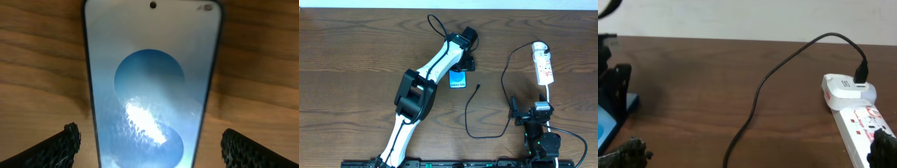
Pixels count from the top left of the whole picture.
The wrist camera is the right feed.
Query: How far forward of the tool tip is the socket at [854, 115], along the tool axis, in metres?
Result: 0.197
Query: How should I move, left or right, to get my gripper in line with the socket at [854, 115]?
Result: right
